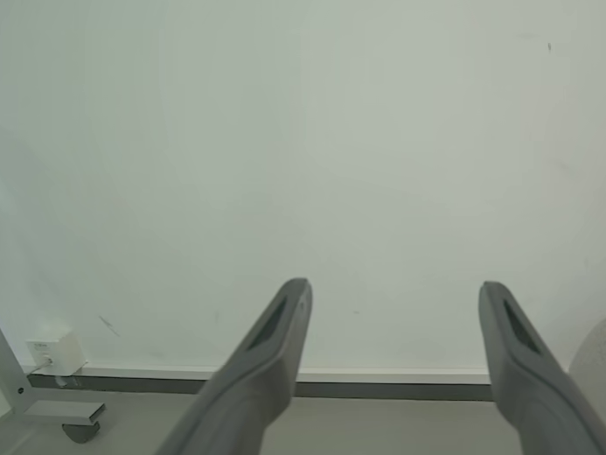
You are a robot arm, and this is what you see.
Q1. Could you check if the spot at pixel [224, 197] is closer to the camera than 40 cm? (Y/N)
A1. N

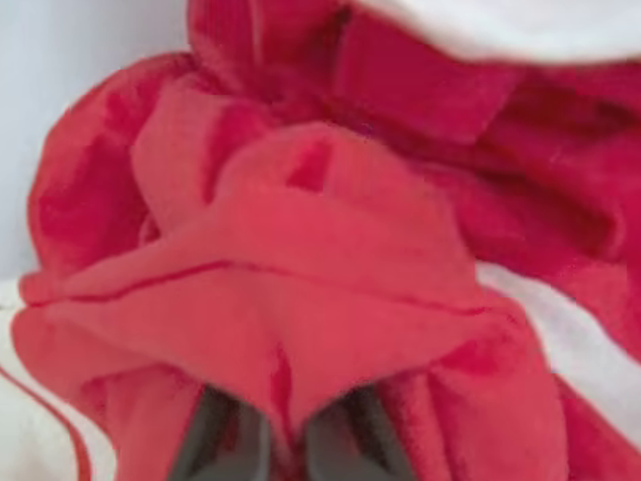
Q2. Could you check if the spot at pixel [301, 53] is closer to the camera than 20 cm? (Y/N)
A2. Y

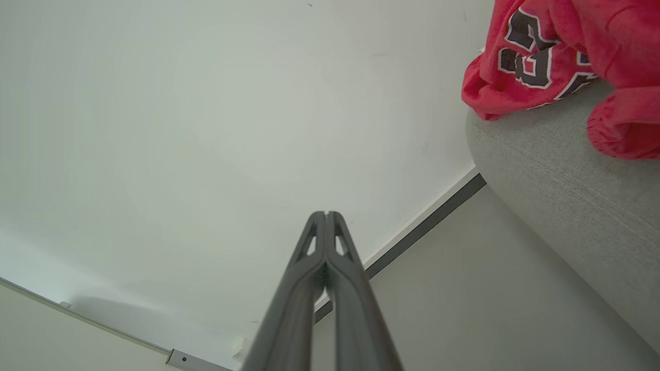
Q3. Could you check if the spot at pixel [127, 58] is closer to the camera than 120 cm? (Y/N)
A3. Y

